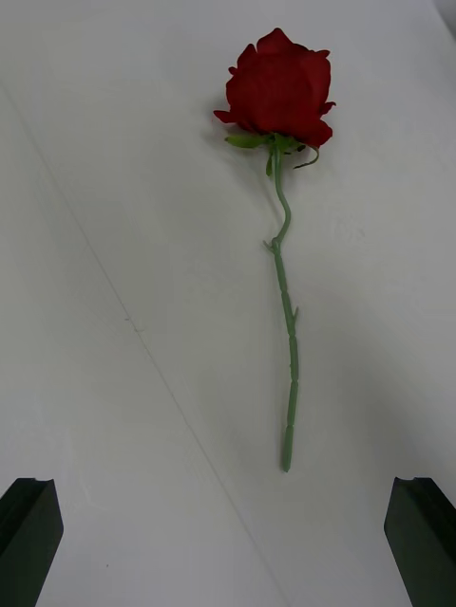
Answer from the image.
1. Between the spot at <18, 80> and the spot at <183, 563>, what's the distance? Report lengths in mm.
354 millimeters
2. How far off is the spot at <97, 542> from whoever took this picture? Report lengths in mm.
228 millimeters
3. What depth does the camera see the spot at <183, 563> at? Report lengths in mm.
239 millimeters
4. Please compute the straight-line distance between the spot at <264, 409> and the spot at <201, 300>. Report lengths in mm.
92 millimeters
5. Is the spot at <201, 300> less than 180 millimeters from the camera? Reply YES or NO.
NO
